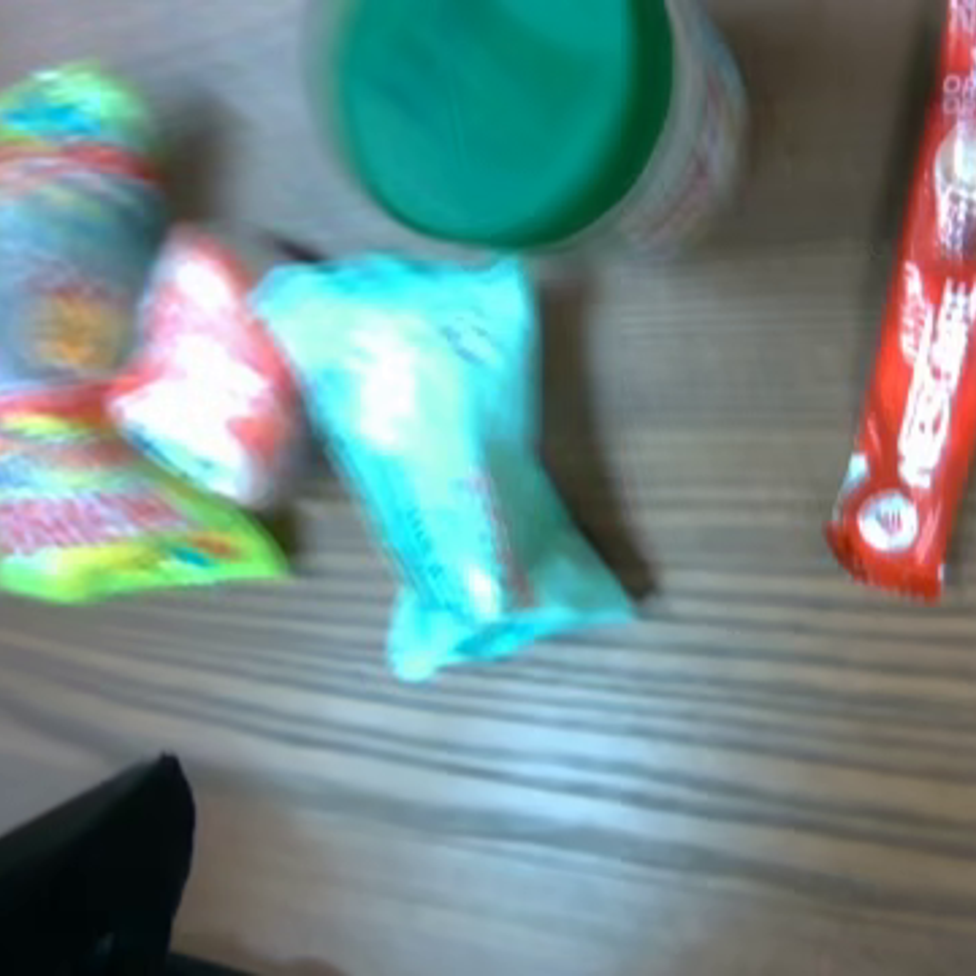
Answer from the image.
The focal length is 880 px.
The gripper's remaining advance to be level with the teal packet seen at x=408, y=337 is 150 mm.
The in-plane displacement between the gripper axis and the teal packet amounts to 54 mm left and 11 mm up.
